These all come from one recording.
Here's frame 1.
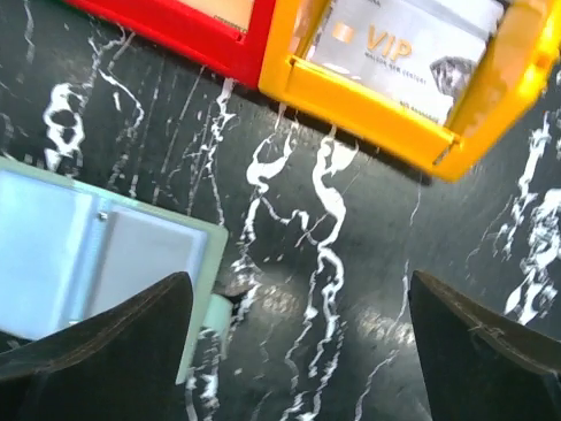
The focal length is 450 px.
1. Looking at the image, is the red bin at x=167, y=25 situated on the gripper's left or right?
left
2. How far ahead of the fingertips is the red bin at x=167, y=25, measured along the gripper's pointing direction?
149 mm
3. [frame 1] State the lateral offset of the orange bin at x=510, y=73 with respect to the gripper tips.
right: 97 mm
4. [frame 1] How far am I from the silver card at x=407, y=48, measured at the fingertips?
167 mm
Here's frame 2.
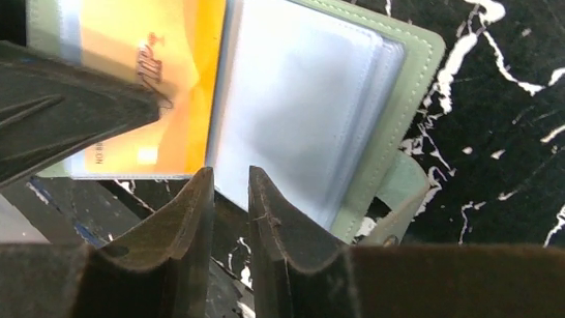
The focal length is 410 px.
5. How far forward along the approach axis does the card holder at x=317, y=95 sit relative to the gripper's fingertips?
26 mm
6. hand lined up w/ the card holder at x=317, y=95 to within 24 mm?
no
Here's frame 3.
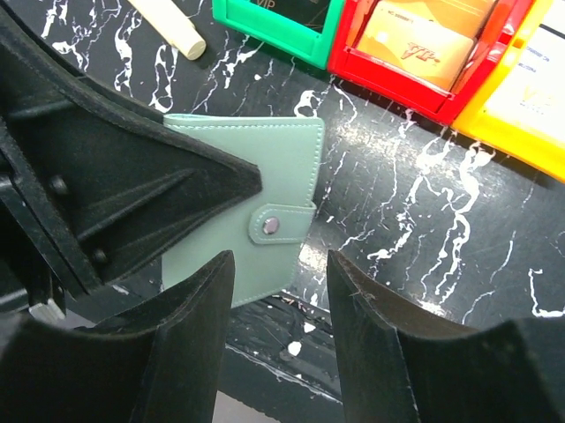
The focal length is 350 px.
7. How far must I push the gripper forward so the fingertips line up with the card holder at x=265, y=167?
40 mm
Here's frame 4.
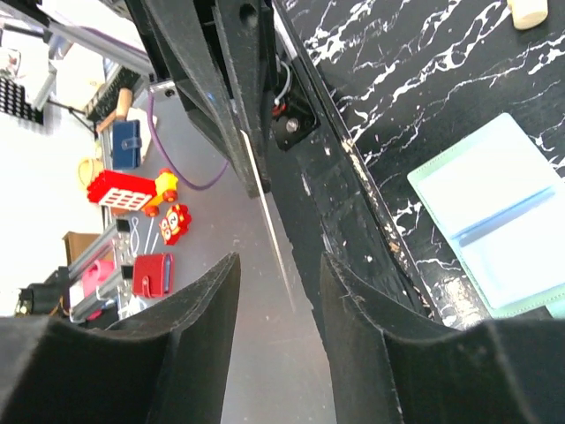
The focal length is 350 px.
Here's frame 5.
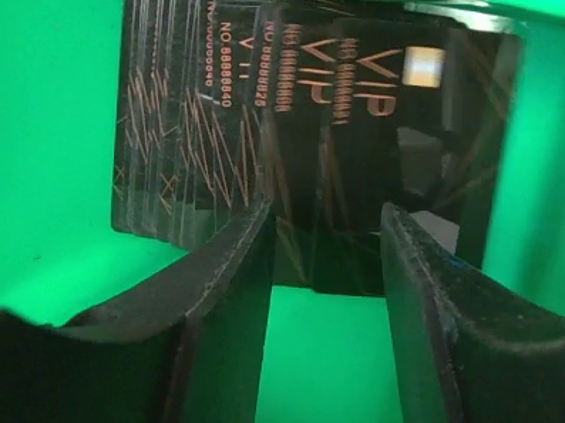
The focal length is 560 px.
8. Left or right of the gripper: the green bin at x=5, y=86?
left
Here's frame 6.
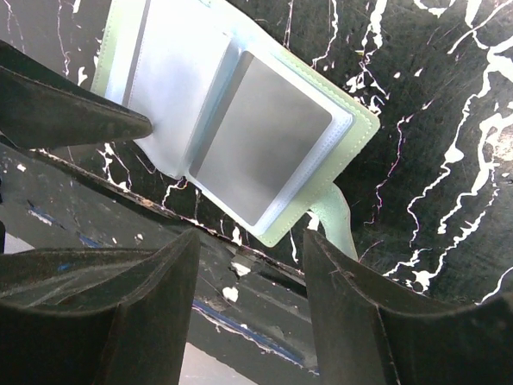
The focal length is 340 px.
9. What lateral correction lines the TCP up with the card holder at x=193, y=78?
left: 31 mm
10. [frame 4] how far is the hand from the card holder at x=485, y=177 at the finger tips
254 mm
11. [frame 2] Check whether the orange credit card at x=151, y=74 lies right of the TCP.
no
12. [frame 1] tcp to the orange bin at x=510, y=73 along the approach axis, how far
107 mm
